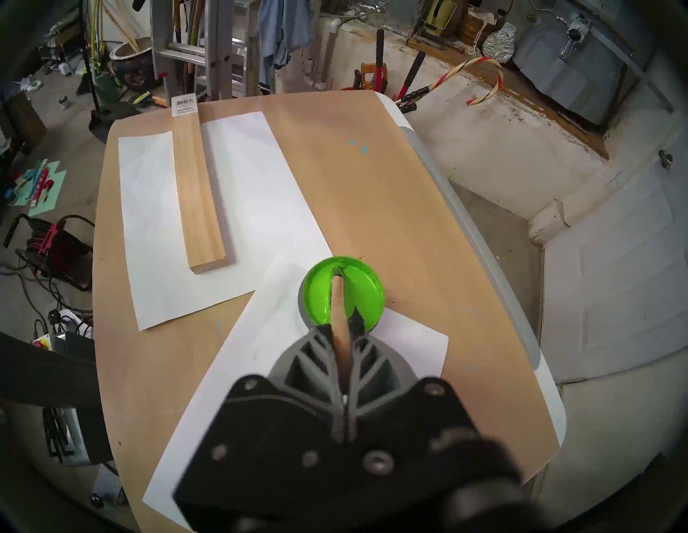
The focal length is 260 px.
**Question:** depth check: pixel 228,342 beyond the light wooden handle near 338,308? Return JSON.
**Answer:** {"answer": true}

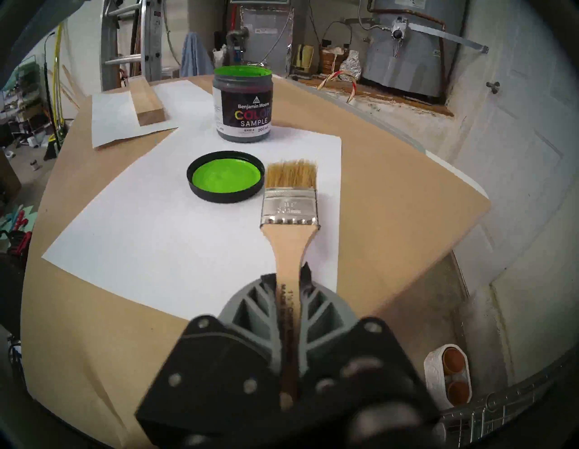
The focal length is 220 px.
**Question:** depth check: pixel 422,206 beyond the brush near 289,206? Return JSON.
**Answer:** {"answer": true}

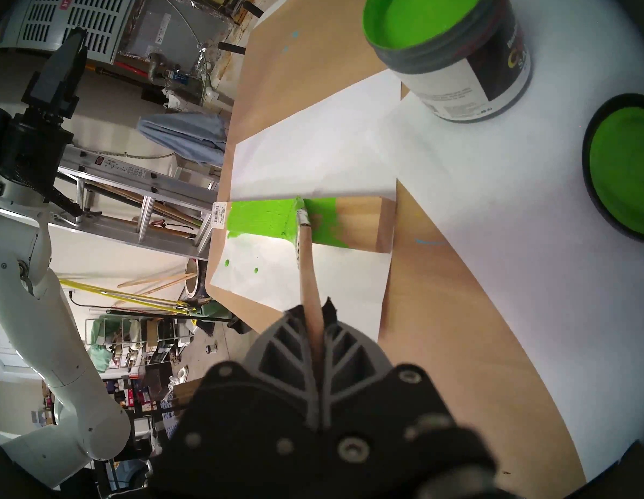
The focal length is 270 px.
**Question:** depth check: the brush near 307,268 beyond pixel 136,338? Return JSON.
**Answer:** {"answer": false}

